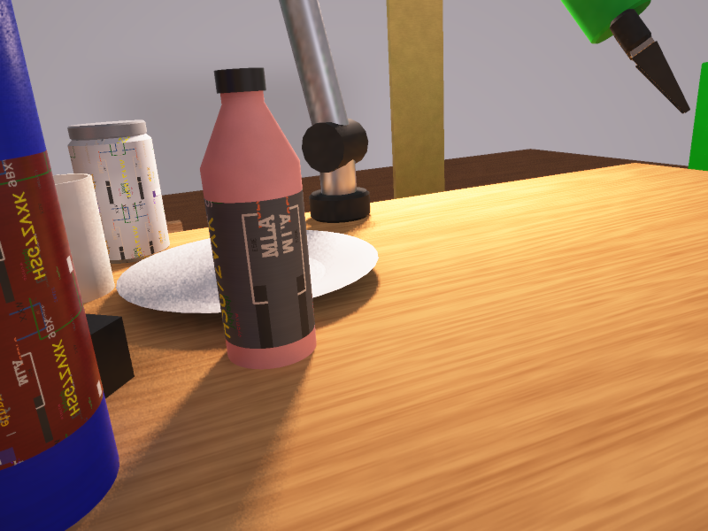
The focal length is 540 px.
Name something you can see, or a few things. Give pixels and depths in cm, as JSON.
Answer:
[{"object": "bottle", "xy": [257, 228], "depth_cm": 32.6}, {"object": "jar", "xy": [122, 186], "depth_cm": 58.0}]

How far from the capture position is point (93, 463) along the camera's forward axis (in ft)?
0.79

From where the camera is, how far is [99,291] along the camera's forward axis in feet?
1.66

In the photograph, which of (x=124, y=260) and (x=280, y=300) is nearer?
(x=280, y=300)

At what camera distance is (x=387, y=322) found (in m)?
0.41

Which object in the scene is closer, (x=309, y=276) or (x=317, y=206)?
(x=309, y=276)

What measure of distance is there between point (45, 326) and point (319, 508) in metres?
0.14

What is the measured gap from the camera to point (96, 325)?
1.090 feet

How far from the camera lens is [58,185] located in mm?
462

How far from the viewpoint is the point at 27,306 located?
0.21 metres

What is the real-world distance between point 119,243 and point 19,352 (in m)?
0.41

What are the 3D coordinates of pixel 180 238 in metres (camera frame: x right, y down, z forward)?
(-0.225, -0.035, 0.700)

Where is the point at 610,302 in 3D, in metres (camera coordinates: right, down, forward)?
(0.201, 0.029, 0.424)

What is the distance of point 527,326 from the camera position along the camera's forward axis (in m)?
0.39

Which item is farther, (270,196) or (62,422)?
(270,196)

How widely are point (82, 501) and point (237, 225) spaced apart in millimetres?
163

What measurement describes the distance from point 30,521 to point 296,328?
177 millimetres

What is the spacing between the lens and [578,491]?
0.23m
